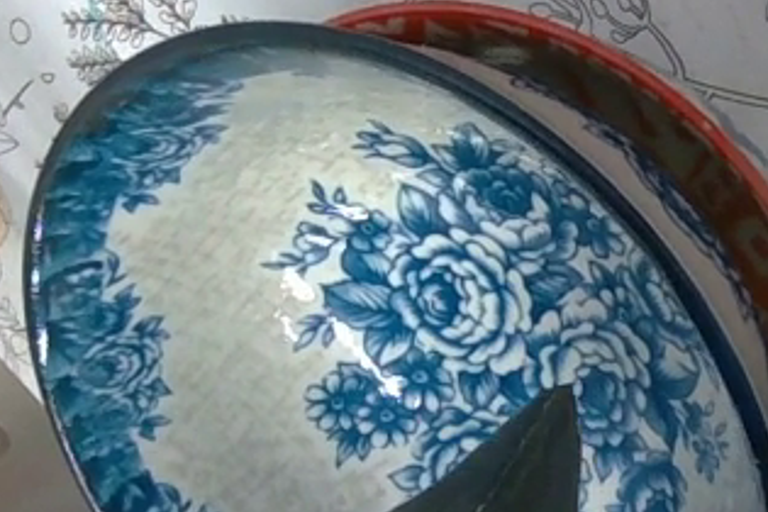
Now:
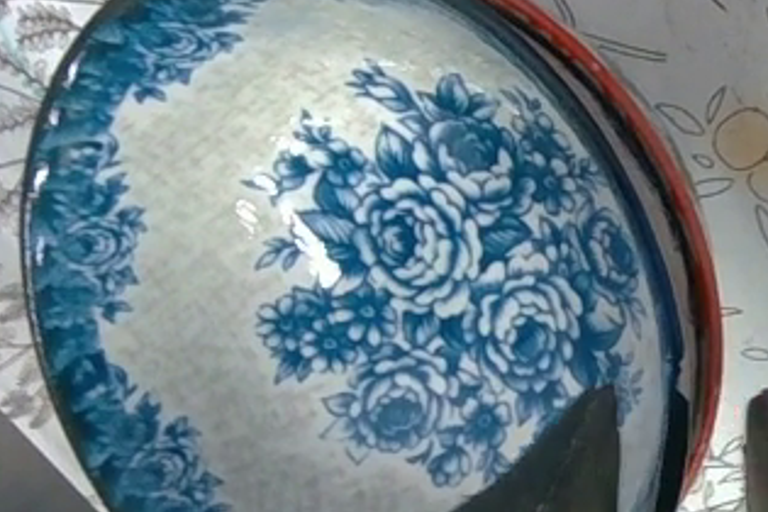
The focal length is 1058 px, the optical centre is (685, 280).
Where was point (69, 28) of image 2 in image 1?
hidden
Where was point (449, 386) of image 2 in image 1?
hidden
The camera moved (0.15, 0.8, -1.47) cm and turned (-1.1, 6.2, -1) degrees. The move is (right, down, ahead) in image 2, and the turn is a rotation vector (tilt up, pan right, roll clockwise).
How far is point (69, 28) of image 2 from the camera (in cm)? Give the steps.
Same point in image 1: hidden, so can't triangulate
Depth by eye ≈ 23.4 cm
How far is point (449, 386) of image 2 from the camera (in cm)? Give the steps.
Same point in image 1: hidden, so can't triangulate
Depth by eye ≈ 17.8 cm
